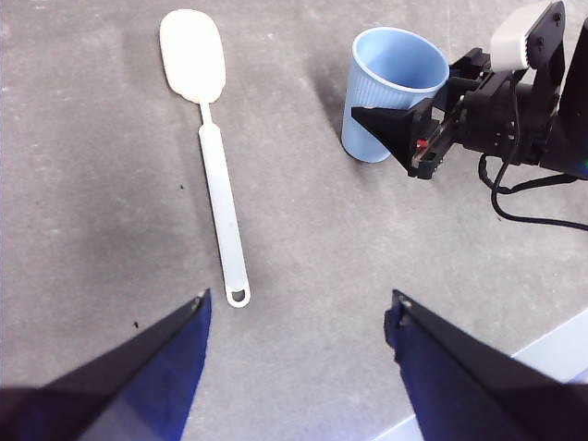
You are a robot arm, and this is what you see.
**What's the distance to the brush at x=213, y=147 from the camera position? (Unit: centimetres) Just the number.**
38.4

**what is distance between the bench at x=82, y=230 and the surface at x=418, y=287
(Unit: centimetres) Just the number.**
30.0

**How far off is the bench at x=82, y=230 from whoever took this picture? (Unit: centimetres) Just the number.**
33.3

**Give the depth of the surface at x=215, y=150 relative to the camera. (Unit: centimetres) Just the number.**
38.4

